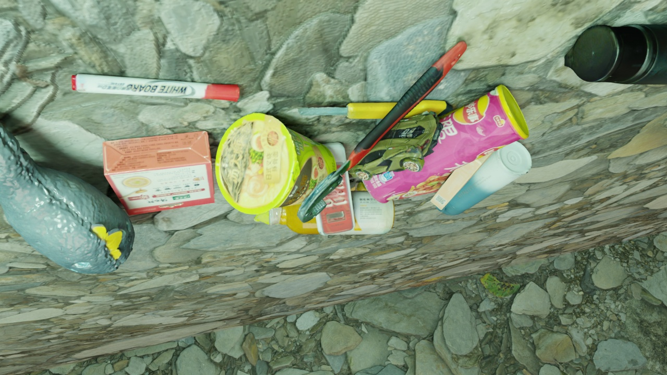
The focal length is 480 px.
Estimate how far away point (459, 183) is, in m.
0.737
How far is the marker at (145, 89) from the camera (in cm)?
44.1
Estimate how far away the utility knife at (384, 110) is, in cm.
56.7
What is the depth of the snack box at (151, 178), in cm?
58.2
